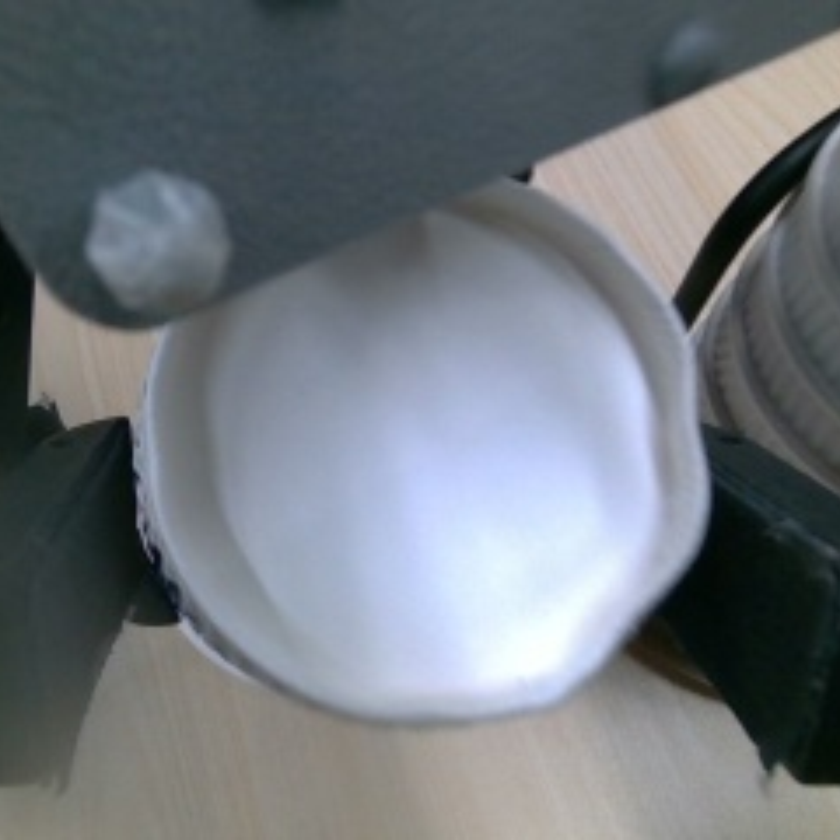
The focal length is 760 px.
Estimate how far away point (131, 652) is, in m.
0.235
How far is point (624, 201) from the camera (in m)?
0.290
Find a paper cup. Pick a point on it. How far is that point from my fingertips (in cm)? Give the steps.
Where the fingertips would meet: pixel (377, 463), depth ≈ 11.2 cm
Paper cup: pixel (425, 484), depth ≈ 7.6 cm
Ahead = object depth − fingertip depth = 7.6 − 11.2 = -3.6 cm
Right of the fingertips ≈ 0.2 cm
Down from the fingertips ≈ 0.0 cm
Total distance = √(ahead² + right² + down²) = √((-3.6)² + 0.2² + 0.0²) = 3.6 cm
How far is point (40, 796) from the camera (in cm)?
22.0
